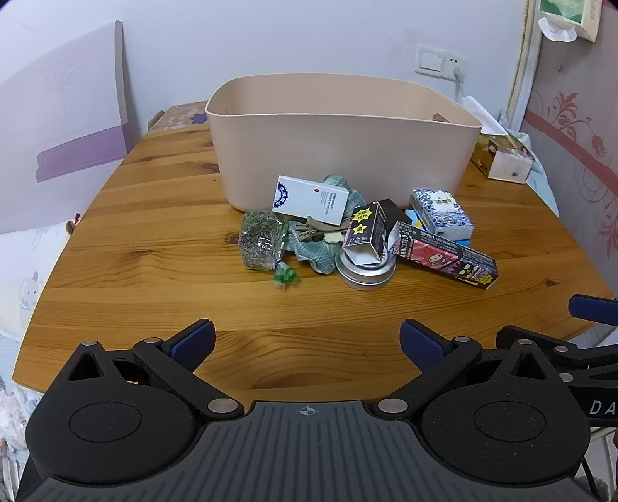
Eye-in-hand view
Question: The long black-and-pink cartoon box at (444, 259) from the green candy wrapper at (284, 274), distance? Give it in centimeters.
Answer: The distance is about 14 centimeters.

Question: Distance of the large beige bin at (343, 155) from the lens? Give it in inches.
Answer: The depth is 10 inches.

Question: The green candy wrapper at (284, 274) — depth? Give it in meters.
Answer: Depth: 0.23 meters.

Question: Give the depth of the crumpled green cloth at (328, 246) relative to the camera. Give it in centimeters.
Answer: Estimated at 25 centimeters.

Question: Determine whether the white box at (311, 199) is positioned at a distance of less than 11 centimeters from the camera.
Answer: no

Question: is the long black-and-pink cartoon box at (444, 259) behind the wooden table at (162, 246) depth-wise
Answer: no

